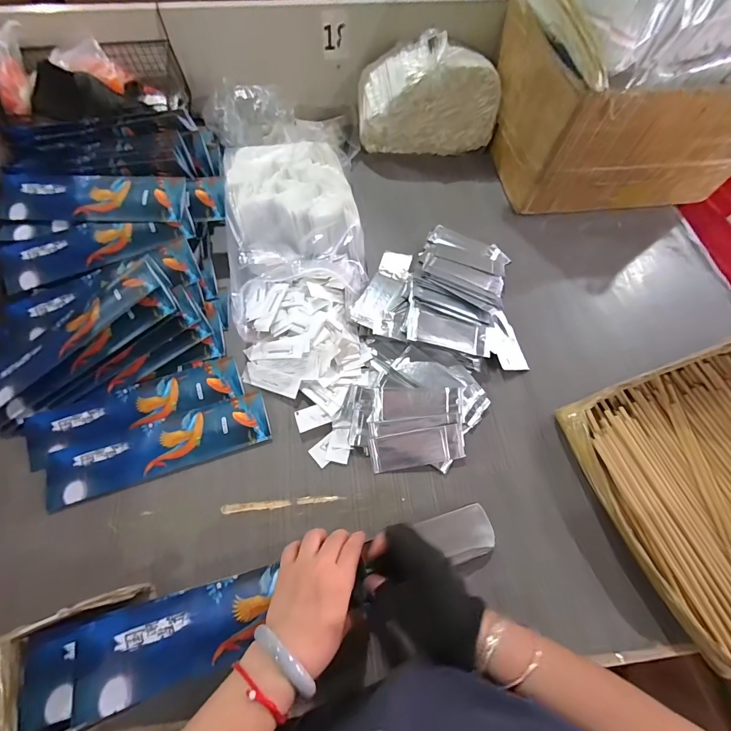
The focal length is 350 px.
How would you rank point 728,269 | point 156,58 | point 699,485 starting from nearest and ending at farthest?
point 699,485 < point 156,58 < point 728,269

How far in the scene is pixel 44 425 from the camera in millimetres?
466

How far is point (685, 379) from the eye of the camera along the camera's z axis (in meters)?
0.475

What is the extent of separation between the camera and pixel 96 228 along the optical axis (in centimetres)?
52.6

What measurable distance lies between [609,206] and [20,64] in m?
1.005

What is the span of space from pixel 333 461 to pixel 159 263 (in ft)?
1.281

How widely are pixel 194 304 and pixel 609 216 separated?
0.760m

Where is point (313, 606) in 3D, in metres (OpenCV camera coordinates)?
(-0.046, 0.211, 0.310)

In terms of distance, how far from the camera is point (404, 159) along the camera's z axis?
0.741 meters

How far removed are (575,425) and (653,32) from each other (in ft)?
1.738

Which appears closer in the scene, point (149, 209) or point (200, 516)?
point (200, 516)

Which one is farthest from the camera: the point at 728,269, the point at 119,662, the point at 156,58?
the point at 728,269

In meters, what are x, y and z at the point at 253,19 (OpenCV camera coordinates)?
(-0.194, -0.596, 0.611)

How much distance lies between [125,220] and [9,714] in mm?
574

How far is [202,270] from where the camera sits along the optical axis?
55.8cm

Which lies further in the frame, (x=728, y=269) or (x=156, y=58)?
(x=728, y=269)

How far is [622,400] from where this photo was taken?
0.480 metres

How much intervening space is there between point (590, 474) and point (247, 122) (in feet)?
2.549

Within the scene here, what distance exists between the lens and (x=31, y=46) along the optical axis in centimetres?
54.7

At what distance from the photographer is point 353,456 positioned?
0.477m

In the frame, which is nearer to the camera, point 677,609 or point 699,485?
point 677,609

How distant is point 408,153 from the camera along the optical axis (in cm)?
74.3

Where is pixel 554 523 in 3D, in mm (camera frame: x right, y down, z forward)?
(243, 204, 457)
